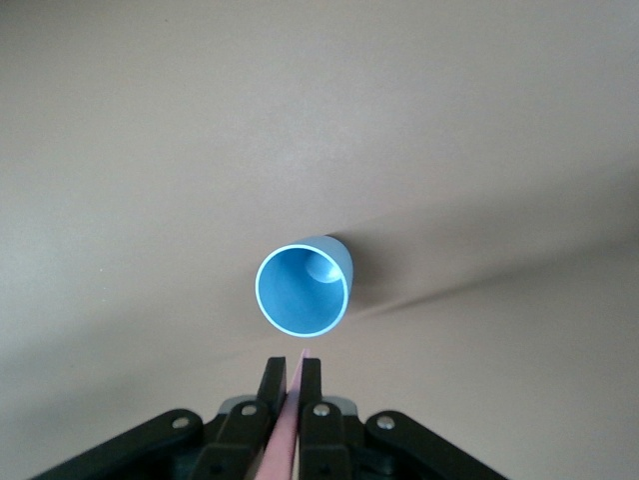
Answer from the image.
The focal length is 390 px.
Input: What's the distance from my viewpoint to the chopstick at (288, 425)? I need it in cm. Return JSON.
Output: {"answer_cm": 11.9}
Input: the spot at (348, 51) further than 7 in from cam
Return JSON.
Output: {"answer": true}
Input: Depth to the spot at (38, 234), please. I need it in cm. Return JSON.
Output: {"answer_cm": 48.6}
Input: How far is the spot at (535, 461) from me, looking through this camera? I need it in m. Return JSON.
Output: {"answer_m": 0.404}
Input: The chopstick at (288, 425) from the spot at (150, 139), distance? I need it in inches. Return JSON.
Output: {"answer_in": 15.6}
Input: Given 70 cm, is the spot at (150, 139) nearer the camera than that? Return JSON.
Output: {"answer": true}
